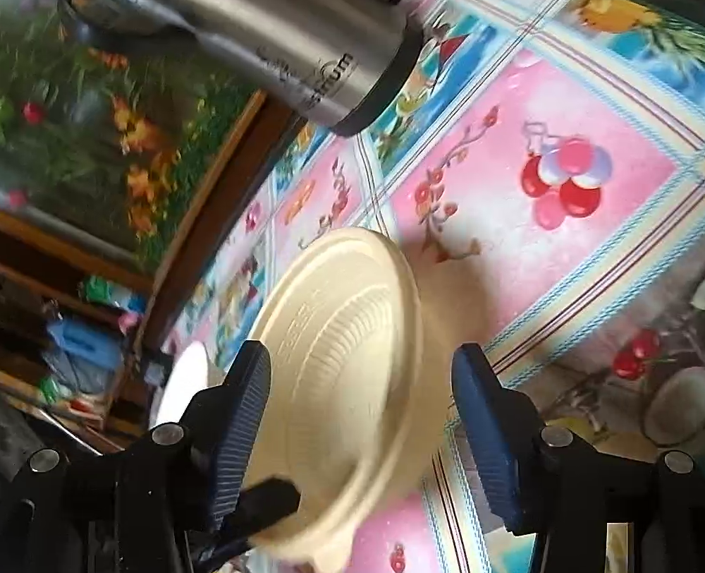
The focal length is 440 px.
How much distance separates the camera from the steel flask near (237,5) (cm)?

24.7 cm, roughly.

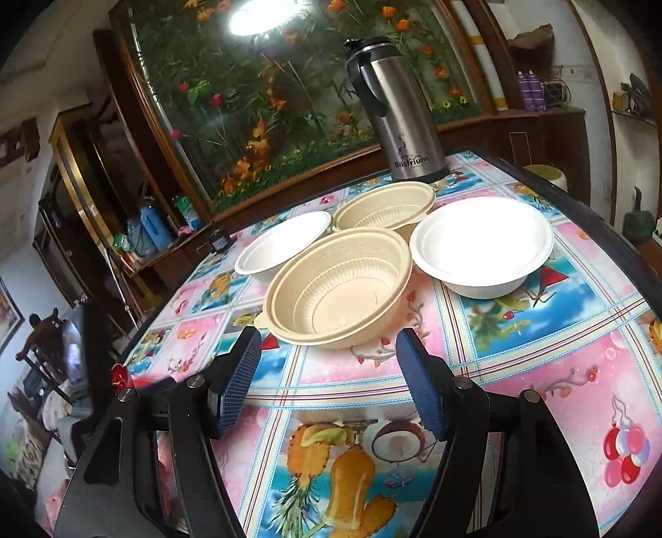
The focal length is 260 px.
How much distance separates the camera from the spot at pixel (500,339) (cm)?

14.8 cm, roughly.

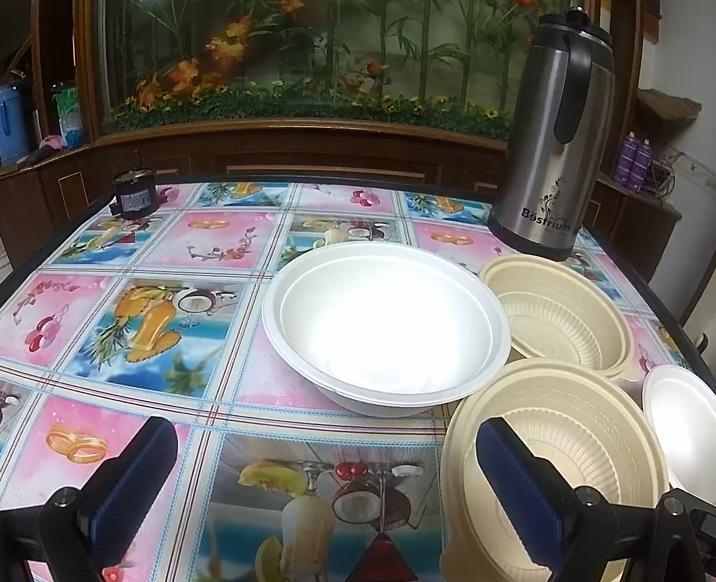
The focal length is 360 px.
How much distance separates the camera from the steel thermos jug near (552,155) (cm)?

33.7 cm, roughly.

